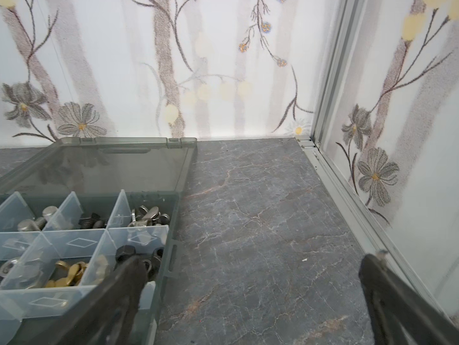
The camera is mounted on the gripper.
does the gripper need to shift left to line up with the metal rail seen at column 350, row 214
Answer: no
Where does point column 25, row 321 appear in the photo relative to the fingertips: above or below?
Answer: below
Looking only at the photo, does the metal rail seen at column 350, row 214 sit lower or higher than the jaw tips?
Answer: higher
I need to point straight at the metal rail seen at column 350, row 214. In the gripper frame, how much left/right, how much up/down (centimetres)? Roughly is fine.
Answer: right by 19 centimetres, then down by 20 centimetres
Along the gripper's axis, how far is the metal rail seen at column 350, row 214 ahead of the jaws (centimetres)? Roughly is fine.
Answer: 24 centimetres
